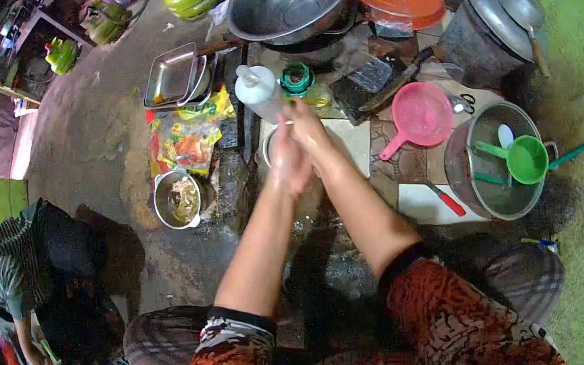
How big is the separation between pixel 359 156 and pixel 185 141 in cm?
56.9

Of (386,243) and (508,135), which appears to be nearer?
(386,243)

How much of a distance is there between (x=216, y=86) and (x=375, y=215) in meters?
0.64

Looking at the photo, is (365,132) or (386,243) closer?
(386,243)

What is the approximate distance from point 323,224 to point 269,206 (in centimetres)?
42.8

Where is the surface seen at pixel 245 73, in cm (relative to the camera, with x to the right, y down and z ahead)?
(-11.1, -24.4, 49.1)

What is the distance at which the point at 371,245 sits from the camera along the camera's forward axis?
0.33m

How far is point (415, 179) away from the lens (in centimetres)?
69.9

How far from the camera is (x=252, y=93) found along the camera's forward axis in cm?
54.1

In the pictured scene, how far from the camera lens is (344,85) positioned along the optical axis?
27.73 inches

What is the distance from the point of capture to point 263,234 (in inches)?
14.21

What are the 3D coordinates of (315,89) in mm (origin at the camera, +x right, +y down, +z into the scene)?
(70, -301, 726)

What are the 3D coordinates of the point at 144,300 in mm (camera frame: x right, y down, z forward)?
(-622, 471, 747)

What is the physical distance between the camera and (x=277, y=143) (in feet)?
1.30

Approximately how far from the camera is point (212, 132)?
27.76 inches

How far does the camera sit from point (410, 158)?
2.299 ft

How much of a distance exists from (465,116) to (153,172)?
3.651ft

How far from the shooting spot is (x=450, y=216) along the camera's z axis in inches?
26.11

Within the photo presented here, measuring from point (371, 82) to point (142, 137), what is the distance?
84.3 centimetres

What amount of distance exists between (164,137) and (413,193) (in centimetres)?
88.1
